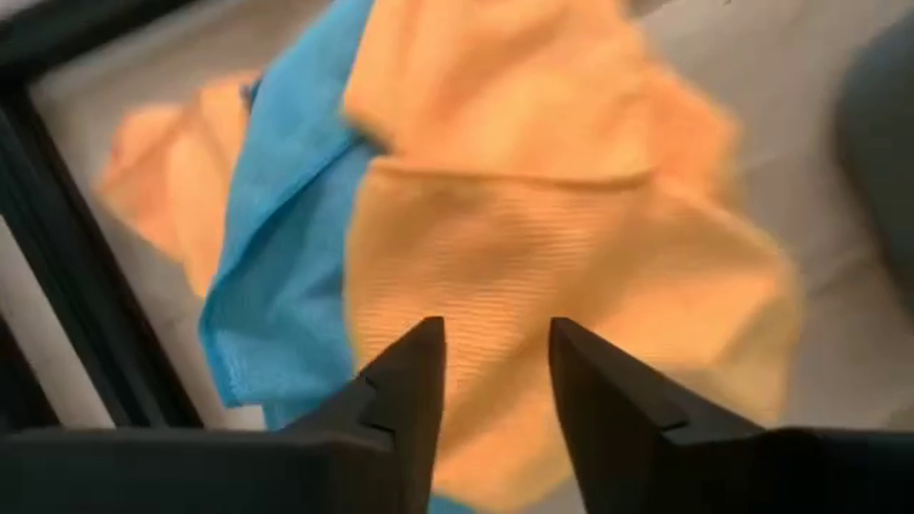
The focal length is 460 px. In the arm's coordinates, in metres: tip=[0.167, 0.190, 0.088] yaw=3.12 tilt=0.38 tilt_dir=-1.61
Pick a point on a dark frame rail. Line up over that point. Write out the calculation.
Dark frame rail: pixel (86, 287)
Where the gripper would land: (493, 328)
Error right in the picture ≈ -0.172 m
Error up in the picture ≈ 0.010 m
Picture right, in the arm's axes = (cos(yaw), sin(yaw)) = (cos(3.12), sin(3.12)) = (-1.000, 0.022)
Picture up, in the arm's axes = (-sin(yaw), cos(yaw)) = (-0.022, -1.000)
Move = error right · picture right + error up · picture up = -0.172 · (-1.000, 0.022) + 0.010 · (-0.022, -1.000) = (0.172, -0.014) m
Goal = tip + move = (0.167, 0.190) + (0.172, -0.014) = (0.339, 0.176) m
Distance to move = √(0.172² + (-0.014)²) = 0.173 m
Already lined up (within 0.02 m)? 0.173 ≥ 0.02, so no
